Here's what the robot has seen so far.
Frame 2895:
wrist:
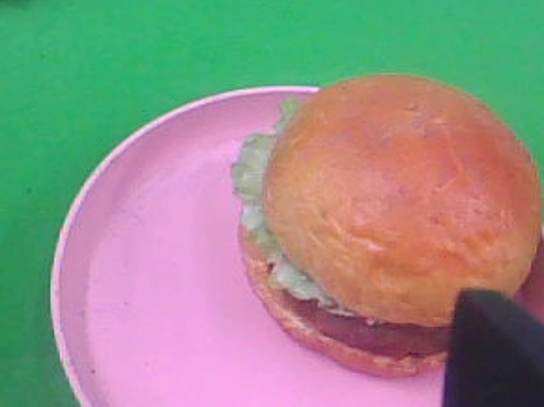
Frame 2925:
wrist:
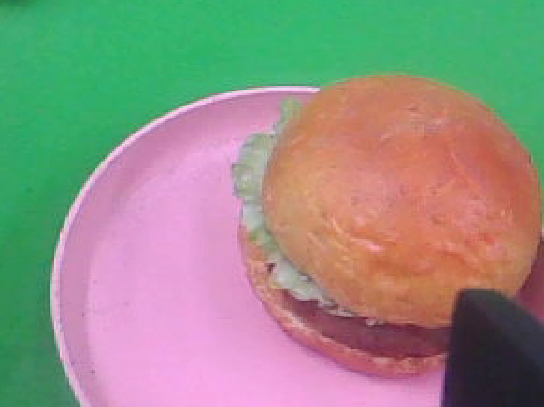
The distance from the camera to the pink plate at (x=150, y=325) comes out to 39 centimeters.
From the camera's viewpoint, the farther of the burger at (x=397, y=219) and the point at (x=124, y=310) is the point at (x=124, y=310).
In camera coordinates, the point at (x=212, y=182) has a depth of 44 centimeters.
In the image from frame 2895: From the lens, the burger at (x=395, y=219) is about 32 centimeters away.
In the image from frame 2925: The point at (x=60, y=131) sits 45 centimeters from the camera.
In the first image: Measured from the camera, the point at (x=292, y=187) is 34 centimeters away.
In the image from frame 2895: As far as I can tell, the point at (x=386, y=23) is 51 centimeters from the camera.
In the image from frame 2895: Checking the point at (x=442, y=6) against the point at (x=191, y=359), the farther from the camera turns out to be the point at (x=442, y=6).
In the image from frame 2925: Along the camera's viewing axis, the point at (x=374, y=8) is 52 centimeters out.
